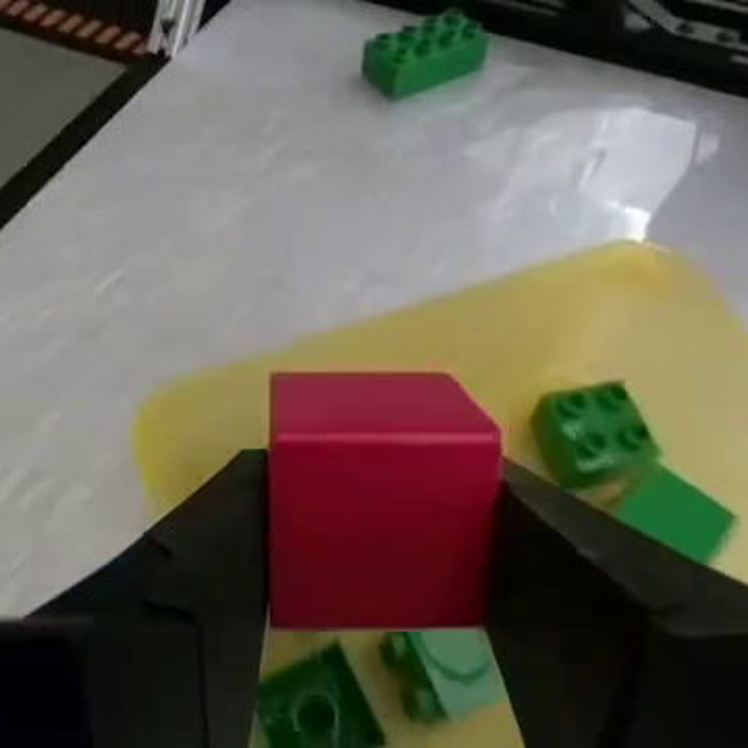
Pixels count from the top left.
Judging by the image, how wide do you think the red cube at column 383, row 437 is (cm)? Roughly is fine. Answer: 3 cm
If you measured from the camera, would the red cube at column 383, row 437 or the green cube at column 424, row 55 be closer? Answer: the red cube
